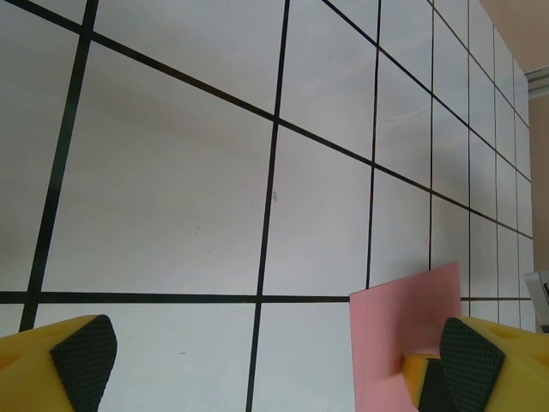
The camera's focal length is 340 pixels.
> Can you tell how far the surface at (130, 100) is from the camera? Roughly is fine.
6 in
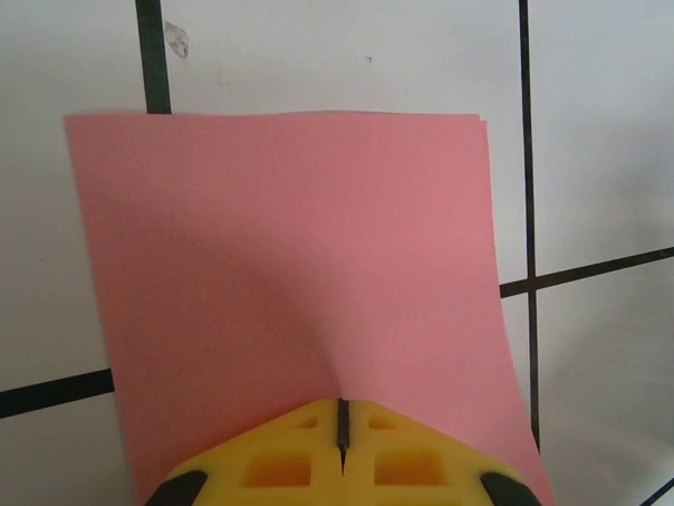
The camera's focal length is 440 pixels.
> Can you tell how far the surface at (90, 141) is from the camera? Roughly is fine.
3 in
